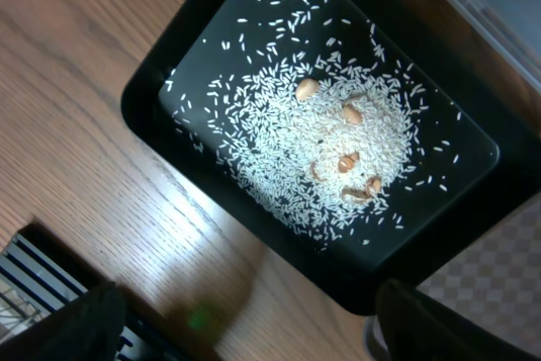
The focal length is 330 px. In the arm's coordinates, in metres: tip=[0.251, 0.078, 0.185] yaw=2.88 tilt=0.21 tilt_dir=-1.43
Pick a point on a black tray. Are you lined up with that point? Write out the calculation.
Black tray: at (502, 171)
Going straight down, the gripper lands at: (264, 162)
Offset right in the image ≈ 0.187 m
Offset up in the image ≈ 0.000 m
Image right, in the arm's axes = (cos(yaw), sin(yaw)) = (cos(2.88), sin(2.88)) = (-0.966, 0.259)
Image up, in the arm's axes = (-sin(yaw), cos(yaw)) = (-0.259, -0.966)
Move = offset right * image right + offset up * image up = 0.187 * (-0.966, 0.259) + 0.000 * (-0.259, -0.966) = (-0.181, 0.048) m
Goal = tip + move = (0.251, 0.078) + (-0.181, 0.048) = (0.070, 0.126) m
Length of the move = sqrt((-0.181)^2 + 0.048^2) = 0.187 m
Lined up (within 0.02 m)? 0.187 >= 0.02, so no
